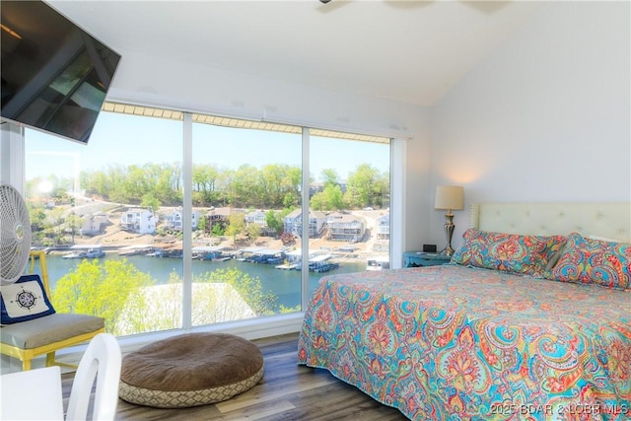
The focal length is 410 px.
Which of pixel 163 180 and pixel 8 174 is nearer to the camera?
pixel 8 174

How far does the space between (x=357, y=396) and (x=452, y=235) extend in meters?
2.38

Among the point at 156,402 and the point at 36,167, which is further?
the point at 36,167

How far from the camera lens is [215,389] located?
2.42 meters

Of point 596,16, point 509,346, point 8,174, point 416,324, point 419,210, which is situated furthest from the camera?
point 419,210

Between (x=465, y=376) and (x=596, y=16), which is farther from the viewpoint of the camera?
(x=596, y=16)

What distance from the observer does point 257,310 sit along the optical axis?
12.7ft

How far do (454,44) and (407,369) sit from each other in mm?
3003

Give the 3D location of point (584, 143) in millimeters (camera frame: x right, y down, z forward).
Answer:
(2183, -545, 3307)

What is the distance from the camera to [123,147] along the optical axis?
3.21 metres

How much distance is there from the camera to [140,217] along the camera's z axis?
3301mm

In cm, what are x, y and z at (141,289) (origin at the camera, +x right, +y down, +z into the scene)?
(-142, 64, 333)

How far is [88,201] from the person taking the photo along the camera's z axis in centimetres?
309

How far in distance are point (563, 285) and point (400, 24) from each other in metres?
2.37

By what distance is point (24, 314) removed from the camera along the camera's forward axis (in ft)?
8.31

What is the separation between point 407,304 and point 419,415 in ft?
1.84

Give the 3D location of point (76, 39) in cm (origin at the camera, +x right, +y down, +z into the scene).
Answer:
(-128, -91, 217)

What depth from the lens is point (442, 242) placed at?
460 cm

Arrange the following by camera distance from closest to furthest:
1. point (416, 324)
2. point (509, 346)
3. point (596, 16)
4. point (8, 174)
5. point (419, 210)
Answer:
1. point (509, 346)
2. point (416, 324)
3. point (8, 174)
4. point (596, 16)
5. point (419, 210)

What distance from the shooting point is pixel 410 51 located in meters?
3.78

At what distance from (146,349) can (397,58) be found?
10.7 ft

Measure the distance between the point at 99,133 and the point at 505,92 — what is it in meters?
3.62

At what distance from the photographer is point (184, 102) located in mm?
3273
